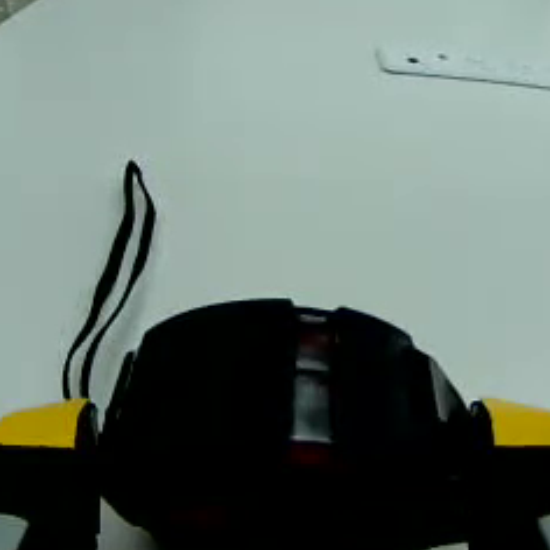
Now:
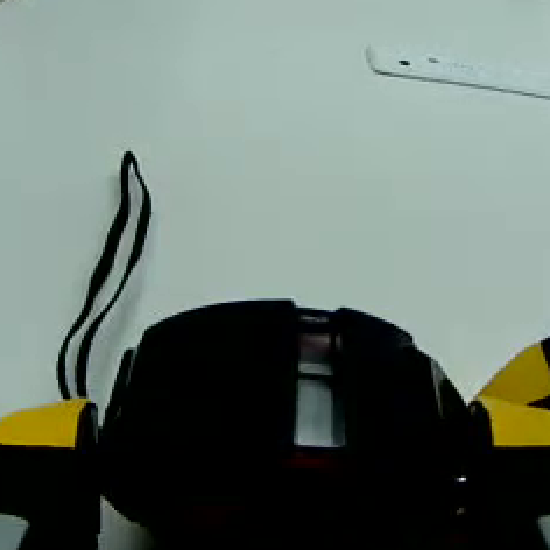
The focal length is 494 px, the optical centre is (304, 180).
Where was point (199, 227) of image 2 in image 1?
[204, 232]
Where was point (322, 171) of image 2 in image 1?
[329, 172]
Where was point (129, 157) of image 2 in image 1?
[132, 167]
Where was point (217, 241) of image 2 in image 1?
[223, 245]
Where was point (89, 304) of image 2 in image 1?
[95, 313]
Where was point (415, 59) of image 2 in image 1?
[424, 56]
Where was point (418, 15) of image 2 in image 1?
[427, 12]
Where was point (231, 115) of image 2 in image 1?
[238, 119]
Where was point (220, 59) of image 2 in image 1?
[227, 64]
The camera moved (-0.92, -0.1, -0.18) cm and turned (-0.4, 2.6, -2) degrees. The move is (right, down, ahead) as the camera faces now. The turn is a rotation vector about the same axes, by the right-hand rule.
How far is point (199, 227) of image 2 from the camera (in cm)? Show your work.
Match in image 1: (204, 232)
Lens distortion: small
Without the rotation = (204, 232) rotated by (0.4, -2.6, 2) degrees = (179, 225)
Shift in x = 179 - 199 = -20 px
Pixels from centre = 179 - 304 = -125 px
Depth = (focal length · move right - pixels from centre · move ahead) / shift = (494 · (-0.92) - (-125) · (-0.18)) / (-20) = (-454.48 - 22.5) / (-20) = -476.98 / (-20) = 23.8 cm
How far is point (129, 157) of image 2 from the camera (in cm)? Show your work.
Match in image 1: (132, 167)
Lens distortion: too large to triangulate
Depth by eye ≈ 26.2 cm
